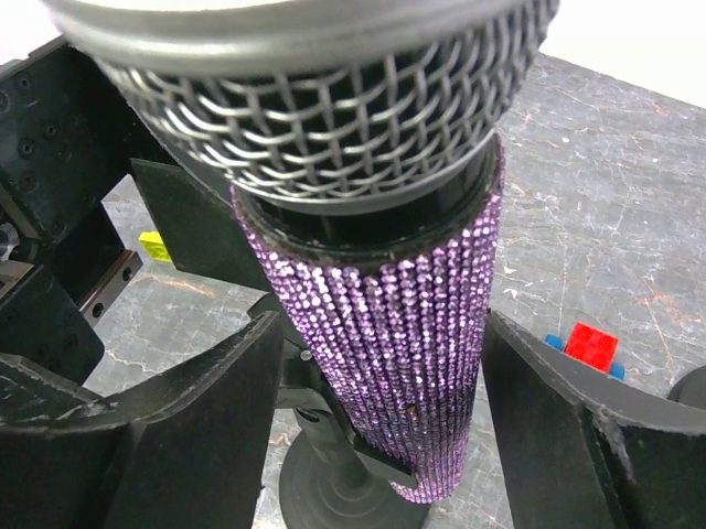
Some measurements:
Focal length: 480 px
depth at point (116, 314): 45.2 cm
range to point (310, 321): 8.1 cm
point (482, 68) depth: 4.4 cm
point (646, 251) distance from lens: 43.5 cm
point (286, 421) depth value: 37.6 cm
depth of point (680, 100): 55.6 cm
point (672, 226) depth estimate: 44.9 cm
